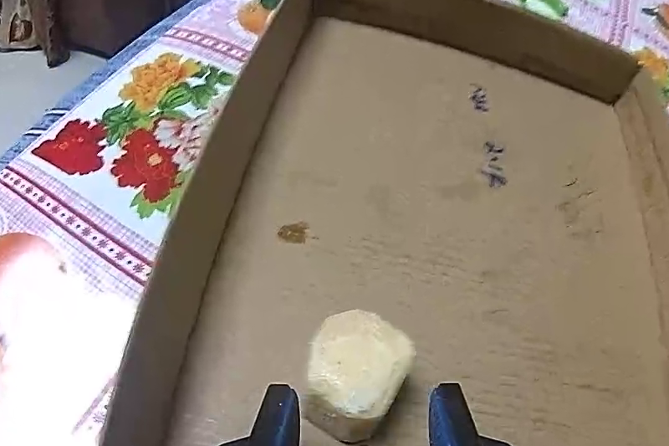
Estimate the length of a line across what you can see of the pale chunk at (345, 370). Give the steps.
Physical span ≈ 2.7 cm
Opposite edges: (309, 351), (395, 397)
Apparent span = sqrt((395 - 309)^2 + (397 - 351)^2) = 98 px
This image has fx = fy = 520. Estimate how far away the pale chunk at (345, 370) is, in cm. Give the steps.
Distance from the camera = focal length * physical span / apparent span = 520 * 2.7 / 98 = 14.3 cm
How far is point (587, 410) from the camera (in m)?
0.177
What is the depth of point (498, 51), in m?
0.275
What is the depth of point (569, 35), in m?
0.258
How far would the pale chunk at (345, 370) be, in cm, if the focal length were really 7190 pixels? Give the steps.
Distance from the camera = focal length * physical span / apparent span = 7190 * 2.7 / 98 = 198.1 cm
